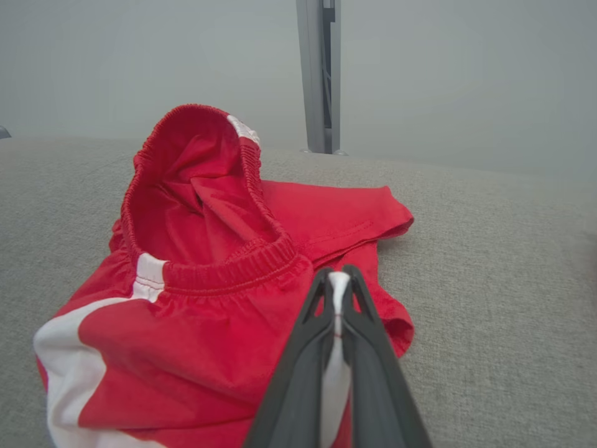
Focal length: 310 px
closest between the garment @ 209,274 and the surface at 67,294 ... the garment @ 209,274
